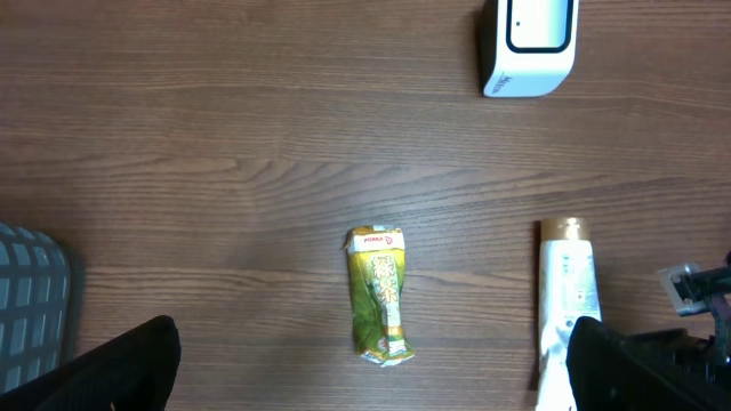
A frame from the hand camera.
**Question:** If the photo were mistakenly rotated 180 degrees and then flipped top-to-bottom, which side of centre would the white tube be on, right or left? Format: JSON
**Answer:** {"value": "left"}

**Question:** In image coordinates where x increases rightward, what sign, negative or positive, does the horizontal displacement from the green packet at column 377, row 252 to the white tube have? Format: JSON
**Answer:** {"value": "positive"}

